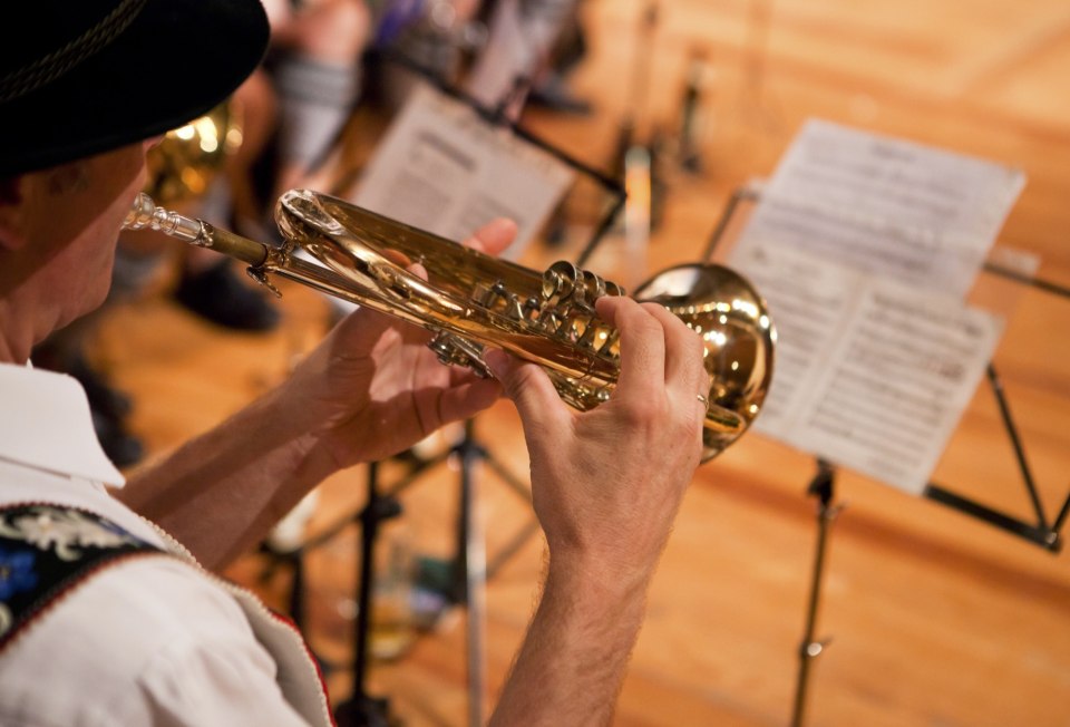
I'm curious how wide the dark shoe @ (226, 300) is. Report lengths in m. 0.08
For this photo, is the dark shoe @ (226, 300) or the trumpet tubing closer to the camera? trumpet tubing
